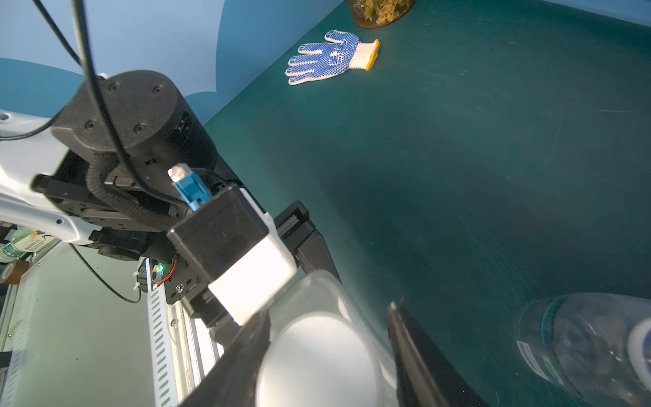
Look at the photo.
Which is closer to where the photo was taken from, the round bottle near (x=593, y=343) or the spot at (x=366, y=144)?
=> the round bottle near (x=593, y=343)
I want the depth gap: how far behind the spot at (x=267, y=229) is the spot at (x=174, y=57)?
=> about 16.4 inches
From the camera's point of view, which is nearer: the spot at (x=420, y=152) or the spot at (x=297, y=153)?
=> the spot at (x=420, y=152)
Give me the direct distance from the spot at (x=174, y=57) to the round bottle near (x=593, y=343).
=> about 29.4 inches
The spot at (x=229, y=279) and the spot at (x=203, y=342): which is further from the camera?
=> the spot at (x=203, y=342)
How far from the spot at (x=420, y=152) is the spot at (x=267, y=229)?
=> about 12.5 inches
